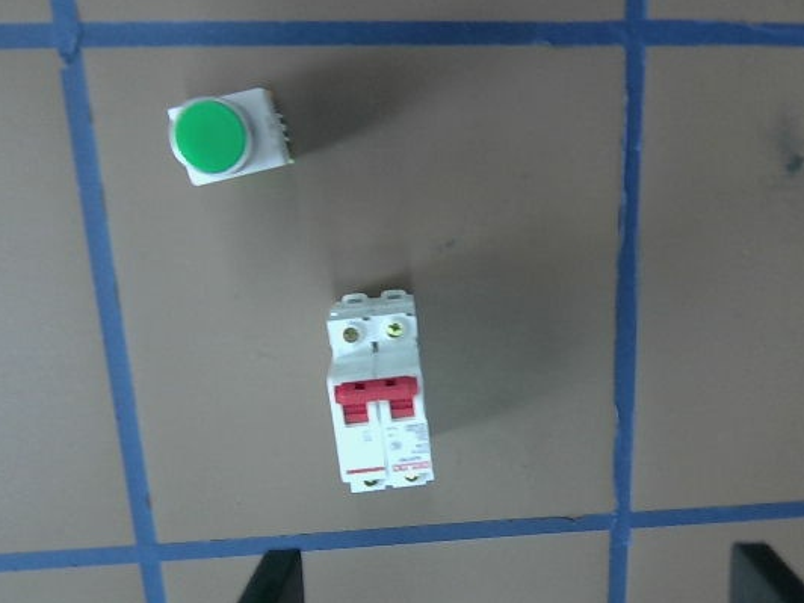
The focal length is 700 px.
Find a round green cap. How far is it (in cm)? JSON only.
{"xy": [207, 127], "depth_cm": 24.2}
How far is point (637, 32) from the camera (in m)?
0.307
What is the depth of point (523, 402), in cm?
34.5
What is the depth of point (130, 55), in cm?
29.2
